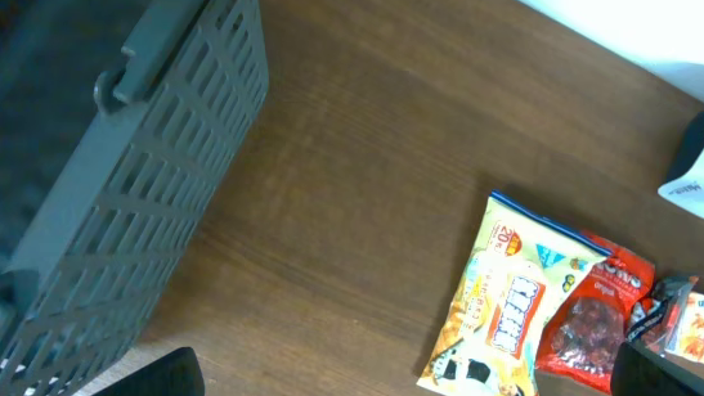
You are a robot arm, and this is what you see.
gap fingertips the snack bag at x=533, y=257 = 36 cm
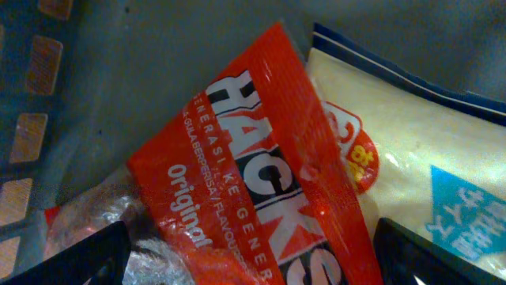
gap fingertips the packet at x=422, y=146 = 7 cm
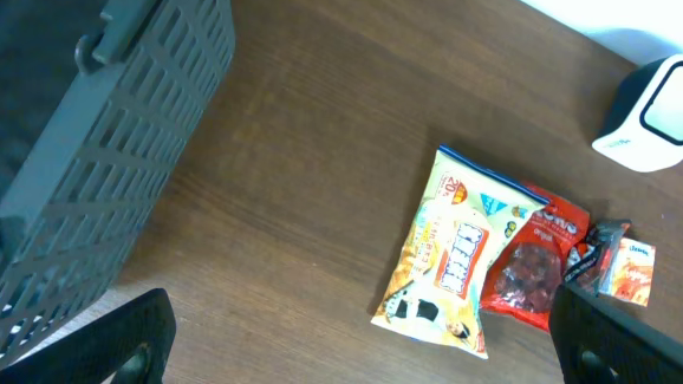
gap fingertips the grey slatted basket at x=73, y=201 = 23 cm
